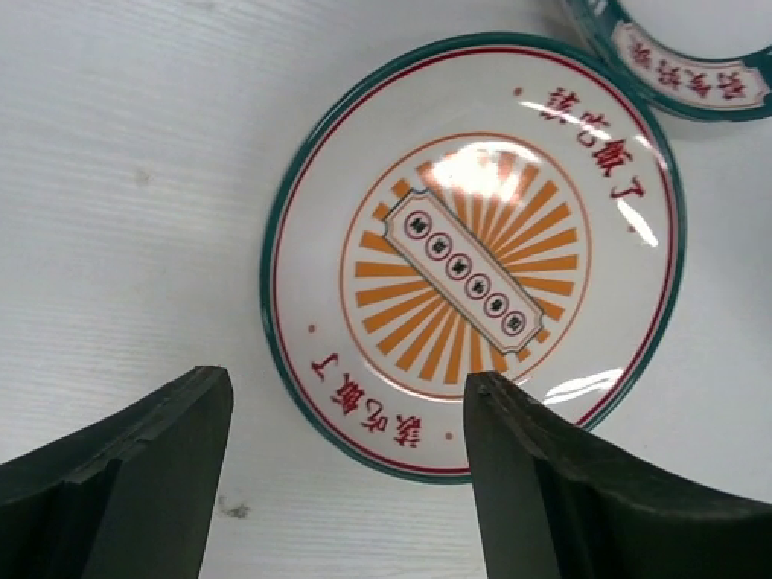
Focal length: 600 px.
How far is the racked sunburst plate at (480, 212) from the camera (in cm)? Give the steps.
True size ≈ 19.6 cm
Opposite edges: (268, 336), (674, 167)
Apparent size = sqrt((674 - 268)^2 + (336 - 167)^2) = 440 px
Distance = focal length * true size / apparent size = 600 * 19.6 / 440 = 26.7 cm
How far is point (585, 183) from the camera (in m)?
0.268
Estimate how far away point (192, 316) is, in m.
0.256
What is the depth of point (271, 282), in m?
0.243
